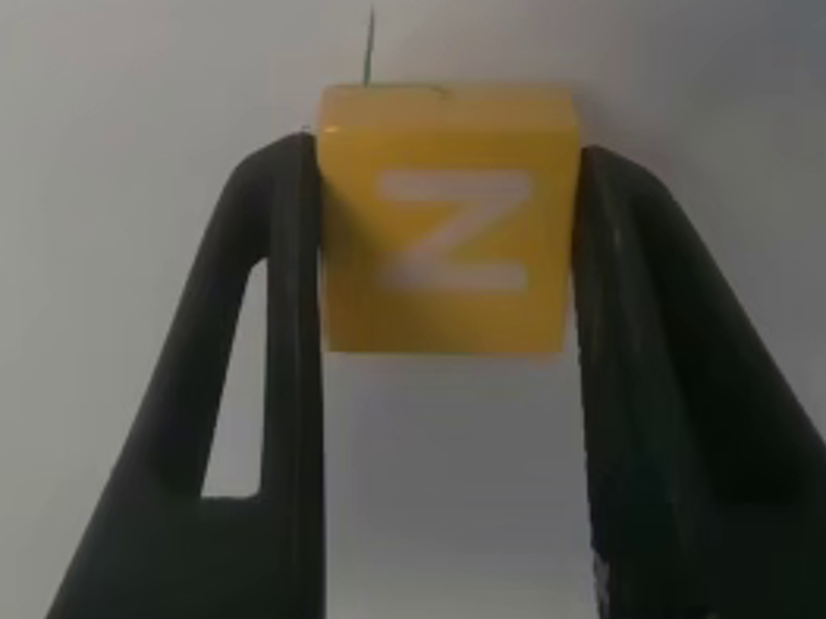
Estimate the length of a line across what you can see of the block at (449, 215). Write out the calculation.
True size: about 3.3 cm
Opposite edges: (449, 86), (449, 353)
Apparent size = 353 - 86 = 267 px
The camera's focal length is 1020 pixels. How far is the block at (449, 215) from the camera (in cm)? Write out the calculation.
Depth = focal length * true size / apparent size = 1020 * 3.3 / 267 = 12.6 cm
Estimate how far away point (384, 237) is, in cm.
12.3
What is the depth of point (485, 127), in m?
0.12
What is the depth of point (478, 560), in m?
0.17
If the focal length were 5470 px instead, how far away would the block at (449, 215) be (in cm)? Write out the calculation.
Depth = focal length * true size / apparent size = 5470 * 3.3 / 267 = 67.6 cm
